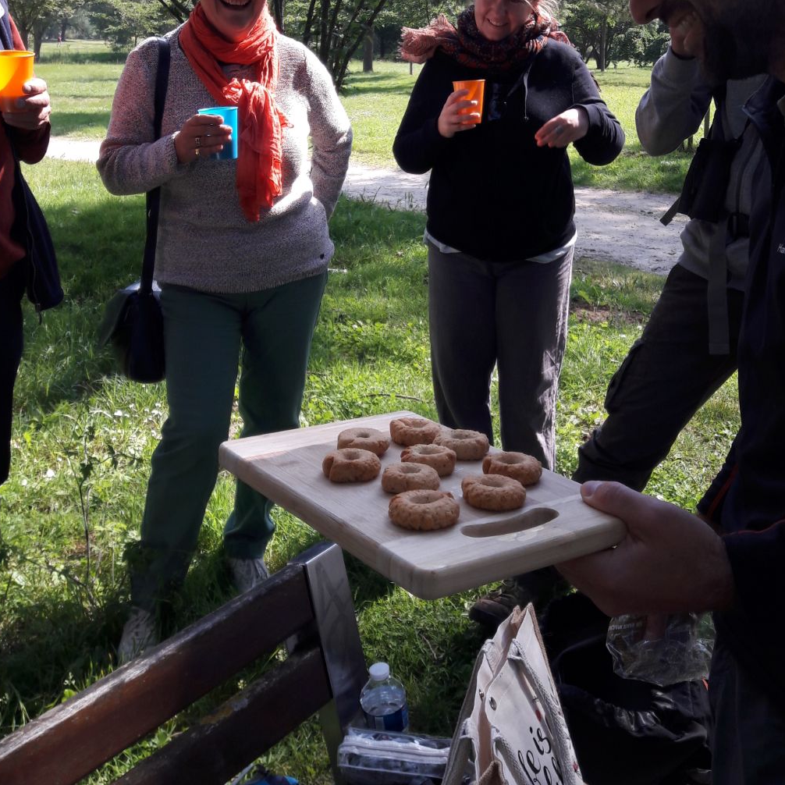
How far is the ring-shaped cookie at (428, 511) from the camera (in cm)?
185.4
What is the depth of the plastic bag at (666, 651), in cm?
193.9
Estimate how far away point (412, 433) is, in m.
2.359
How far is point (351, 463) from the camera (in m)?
2.092
